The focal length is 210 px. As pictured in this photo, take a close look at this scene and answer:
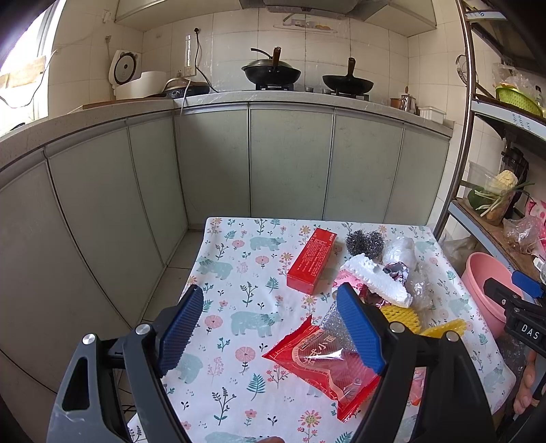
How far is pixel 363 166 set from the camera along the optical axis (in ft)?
3.223

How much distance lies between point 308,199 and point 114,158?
92.2 cm

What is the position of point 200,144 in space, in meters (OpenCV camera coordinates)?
(-0.349, -0.430, 0.930)

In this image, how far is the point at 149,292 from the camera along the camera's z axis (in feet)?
2.435

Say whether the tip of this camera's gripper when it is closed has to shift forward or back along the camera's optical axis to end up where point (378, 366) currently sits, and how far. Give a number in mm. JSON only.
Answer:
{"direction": "back", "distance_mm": 73}

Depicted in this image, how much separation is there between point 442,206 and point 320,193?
0.824 m

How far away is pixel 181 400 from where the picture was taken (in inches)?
6.00

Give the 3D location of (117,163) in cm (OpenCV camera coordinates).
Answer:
(-48.9, -21.8, 51.0)

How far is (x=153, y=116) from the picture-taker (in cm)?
67.5

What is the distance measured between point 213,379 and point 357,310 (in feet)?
0.610

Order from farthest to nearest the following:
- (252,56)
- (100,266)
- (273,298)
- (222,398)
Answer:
(252,56), (100,266), (273,298), (222,398)

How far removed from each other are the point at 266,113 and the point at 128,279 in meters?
0.892

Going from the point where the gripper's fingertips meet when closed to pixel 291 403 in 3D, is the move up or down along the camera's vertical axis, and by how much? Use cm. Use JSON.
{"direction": "down", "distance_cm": 14.1}

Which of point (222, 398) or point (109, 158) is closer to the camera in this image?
point (222, 398)

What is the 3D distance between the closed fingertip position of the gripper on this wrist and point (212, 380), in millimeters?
150

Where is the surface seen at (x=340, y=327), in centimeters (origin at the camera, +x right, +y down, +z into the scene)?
(8.4, 11.6, 22.6)

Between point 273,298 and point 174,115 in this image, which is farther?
point 174,115

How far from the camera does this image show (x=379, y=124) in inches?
33.29

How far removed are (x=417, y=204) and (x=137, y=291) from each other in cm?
153.9

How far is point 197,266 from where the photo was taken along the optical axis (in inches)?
12.63

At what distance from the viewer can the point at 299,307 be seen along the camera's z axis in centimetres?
27.1

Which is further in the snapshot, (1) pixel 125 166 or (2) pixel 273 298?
(1) pixel 125 166

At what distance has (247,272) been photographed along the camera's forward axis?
1.072 feet

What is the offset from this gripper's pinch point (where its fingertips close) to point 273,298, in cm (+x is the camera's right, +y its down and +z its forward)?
(0.3, 5.8, 15.2)

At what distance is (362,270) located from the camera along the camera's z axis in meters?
0.248

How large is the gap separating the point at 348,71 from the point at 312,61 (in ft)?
1.649

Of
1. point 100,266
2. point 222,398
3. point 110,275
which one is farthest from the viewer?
point 110,275
